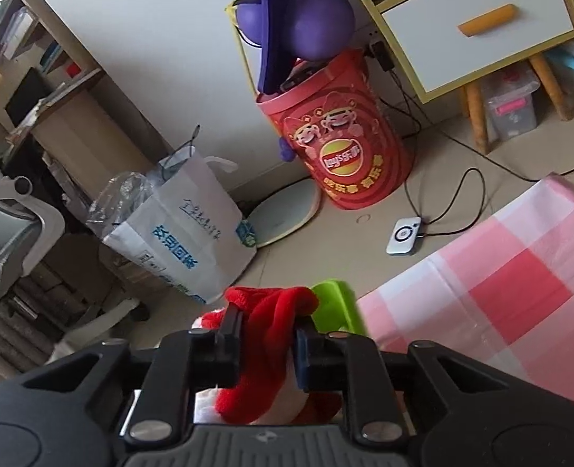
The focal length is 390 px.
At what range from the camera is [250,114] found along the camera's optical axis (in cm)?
110.4

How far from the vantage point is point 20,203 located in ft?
3.007

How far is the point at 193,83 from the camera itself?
106.7 centimetres

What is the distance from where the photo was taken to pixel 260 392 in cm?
11.4

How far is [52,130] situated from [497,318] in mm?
1186

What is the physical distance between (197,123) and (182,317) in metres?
0.589

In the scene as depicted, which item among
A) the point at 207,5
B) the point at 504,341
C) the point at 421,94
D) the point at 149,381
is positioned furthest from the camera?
the point at 207,5

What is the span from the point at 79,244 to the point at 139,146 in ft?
1.980

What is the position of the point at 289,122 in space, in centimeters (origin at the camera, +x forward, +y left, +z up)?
(84.9, -0.7, 24.6)

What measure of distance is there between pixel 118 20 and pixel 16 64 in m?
0.648

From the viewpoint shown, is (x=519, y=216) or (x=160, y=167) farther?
(x=160, y=167)

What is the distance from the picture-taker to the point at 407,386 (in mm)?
86

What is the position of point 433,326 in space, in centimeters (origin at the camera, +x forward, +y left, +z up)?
(24.8, -9.9, -6.3)

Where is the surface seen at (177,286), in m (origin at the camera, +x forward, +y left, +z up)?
(1.057, 0.303, -0.147)

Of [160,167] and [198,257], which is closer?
[198,257]

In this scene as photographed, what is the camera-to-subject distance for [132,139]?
4.244ft

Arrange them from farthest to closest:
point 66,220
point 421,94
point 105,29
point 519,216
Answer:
1. point 66,220
2. point 105,29
3. point 421,94
4. point 519,216

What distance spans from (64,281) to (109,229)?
0.694m

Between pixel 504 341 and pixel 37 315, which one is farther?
pixel 37 315

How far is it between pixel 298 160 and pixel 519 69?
2.266 ft

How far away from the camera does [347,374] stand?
3.13 inches

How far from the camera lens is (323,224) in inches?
39.69

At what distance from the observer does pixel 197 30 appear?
0.946m
